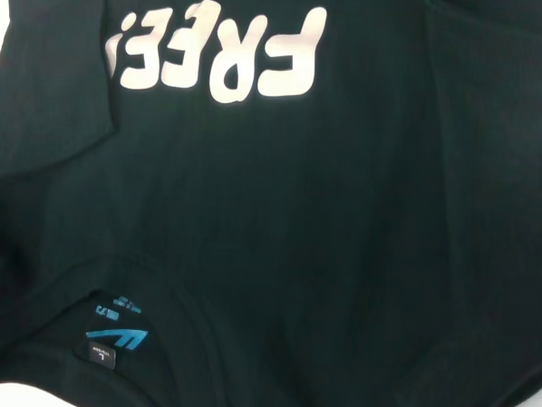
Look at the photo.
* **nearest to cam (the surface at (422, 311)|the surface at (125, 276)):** The surface at (422, 311).
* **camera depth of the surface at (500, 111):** 20.2 cm.
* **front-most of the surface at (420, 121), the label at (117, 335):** The surface at (420, 121).
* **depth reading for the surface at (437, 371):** 19.9 cm.
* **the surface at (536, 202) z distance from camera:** 18.7 cm.
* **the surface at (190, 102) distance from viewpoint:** 31.2 cm.
